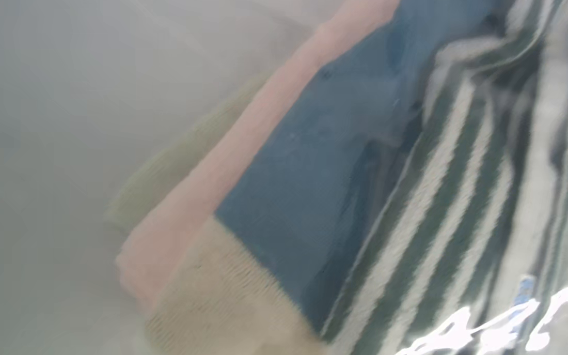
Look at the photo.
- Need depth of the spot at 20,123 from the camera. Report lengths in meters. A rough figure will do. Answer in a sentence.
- The spot at 20,123 sits 0.19 m from the camera.
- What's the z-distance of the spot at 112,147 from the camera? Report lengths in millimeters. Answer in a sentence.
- The estimated depth of the spot at 112,147 from the camera is 200 mm.
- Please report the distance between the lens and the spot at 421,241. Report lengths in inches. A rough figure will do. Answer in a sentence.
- From where the picture was taken, the spot at 421,241 is about 5 in away.
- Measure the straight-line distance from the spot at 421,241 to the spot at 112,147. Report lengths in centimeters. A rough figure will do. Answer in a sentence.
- Going straight from the spot at 421,241 to the spot at 112,147 covers 16 cm.
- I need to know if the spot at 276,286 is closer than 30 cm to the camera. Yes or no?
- yes
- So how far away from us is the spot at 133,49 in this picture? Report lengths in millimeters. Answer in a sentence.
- The spot at 133,49 sits 212 mm from the camera.
